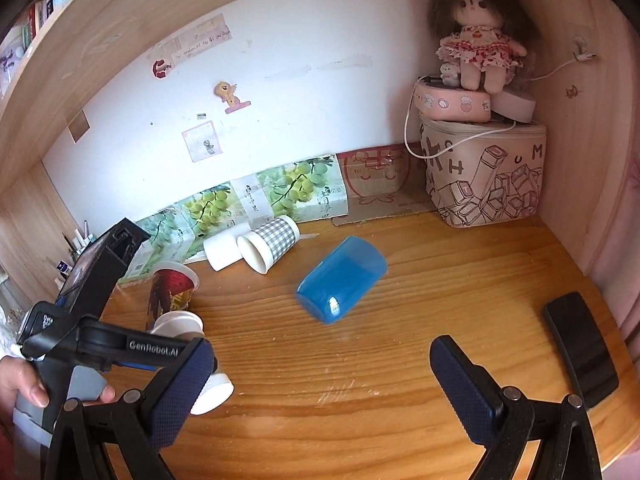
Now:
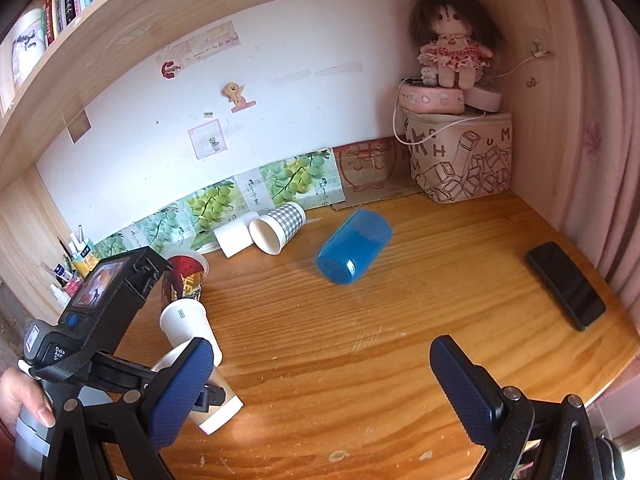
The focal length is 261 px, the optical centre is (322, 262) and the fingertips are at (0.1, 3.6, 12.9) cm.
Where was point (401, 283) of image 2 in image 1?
[389, 328]
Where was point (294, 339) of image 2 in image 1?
[263, 377]
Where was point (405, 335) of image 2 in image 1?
[378, 395]
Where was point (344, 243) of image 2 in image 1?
[327, 276]
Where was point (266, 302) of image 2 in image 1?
[244, 329]
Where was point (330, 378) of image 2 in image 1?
[290, 427]
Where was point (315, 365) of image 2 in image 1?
[278, 410]
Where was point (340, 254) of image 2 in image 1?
[321, 290]
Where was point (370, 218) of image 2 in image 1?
[361, 248]
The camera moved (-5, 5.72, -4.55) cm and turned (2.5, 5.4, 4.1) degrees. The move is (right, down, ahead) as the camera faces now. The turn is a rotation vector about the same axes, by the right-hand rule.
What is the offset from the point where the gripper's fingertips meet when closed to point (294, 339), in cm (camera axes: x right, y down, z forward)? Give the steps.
In image 1: (263, 377)
Lens distortion: too large to triangulate
Depth by eye ≈ 31.0 cm
Right of the camera ≈ -3.5 cm
Down from the camera ≈ 9.4 cm
From the fingertips = (right, down, depth) − fingertips = (-3.5, 9.4, 31.0) − (0.1, 3.6, 12.9) = (-3.6, 5.8, 18.1) cm
Between the fingers? no
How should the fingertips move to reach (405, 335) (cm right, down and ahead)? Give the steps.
In image 1: (378, 395)
Lens distortion: too large to triangulate
Depth by eye ≈ 27.7 cm
Right of the camera ≈ 9.4 cm
Down from the camera ≈ 8.3 cm
From the fingertips = (right, down, depth) − fingertips = (9.4, 8.3, 27.7) − (0.1, 3.6, 12.9) = (9.3, 4.7, 14.8) cm
Between the fingers? no
